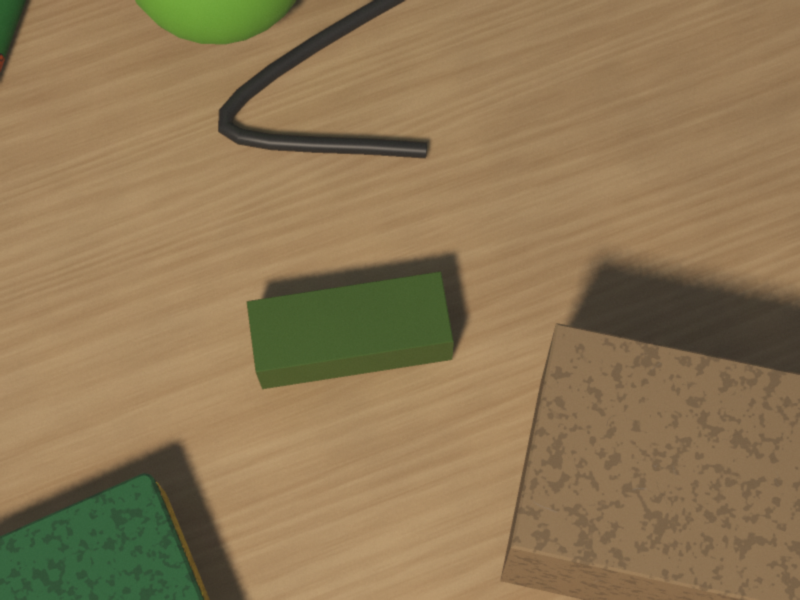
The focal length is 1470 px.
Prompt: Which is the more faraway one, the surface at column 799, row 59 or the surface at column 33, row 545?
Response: The surface at column 799, row 59

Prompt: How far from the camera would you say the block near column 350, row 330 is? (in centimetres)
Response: 48.9cm

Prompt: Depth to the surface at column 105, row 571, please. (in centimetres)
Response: 45.8cm

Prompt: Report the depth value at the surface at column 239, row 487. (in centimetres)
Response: 49.4cm

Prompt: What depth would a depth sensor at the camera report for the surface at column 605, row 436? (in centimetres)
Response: 43.0cm

